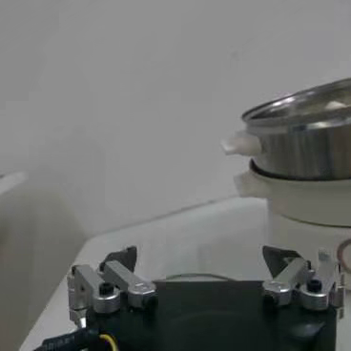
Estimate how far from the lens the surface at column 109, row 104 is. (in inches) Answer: Somewhere near 28.6 in.
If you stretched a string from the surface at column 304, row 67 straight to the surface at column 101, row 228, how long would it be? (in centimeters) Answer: Around 61.9 cm, point to point.
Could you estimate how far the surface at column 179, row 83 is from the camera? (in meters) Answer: 0.712 m, roughly.
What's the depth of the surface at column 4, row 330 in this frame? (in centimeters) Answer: Somewhere near 87.6 cm.
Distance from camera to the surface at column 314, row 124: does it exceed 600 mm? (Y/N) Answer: N.
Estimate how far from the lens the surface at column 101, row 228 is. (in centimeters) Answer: Roughly 80.1 cm.
